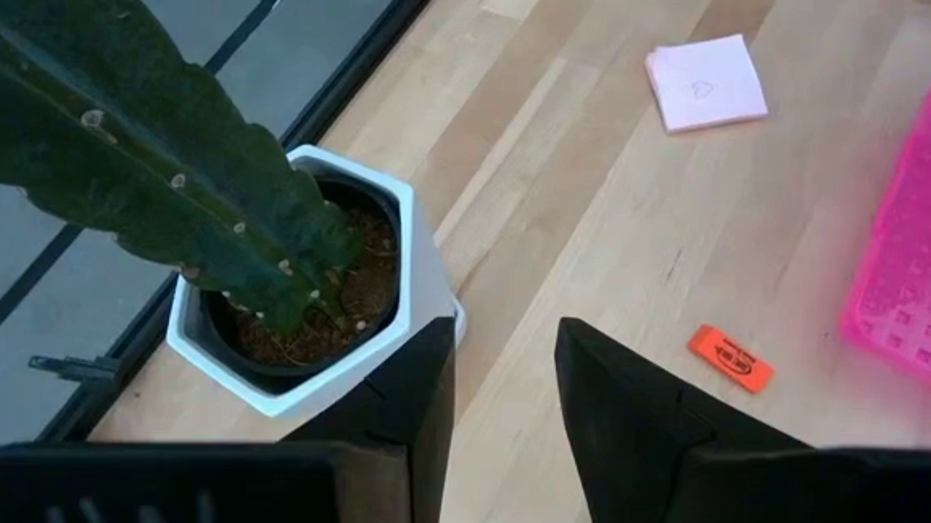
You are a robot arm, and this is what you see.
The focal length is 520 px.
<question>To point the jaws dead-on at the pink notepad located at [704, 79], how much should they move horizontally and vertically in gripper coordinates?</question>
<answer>18.8 centimeters to the right, 4.9 centimeters up.</answer>
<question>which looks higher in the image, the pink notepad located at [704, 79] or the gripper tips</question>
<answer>The pink notepad located at [704, 79].</answer>
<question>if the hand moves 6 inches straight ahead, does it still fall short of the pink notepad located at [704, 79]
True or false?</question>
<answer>True.</answer>
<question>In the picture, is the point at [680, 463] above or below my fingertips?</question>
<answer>Below.</answer>
